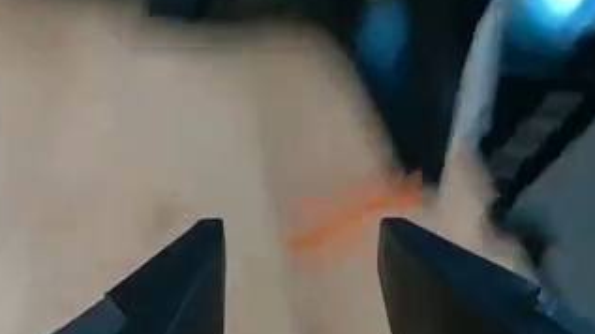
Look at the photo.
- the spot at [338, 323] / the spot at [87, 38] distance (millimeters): 270
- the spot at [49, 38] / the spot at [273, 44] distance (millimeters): 183
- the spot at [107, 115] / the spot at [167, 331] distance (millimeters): 351
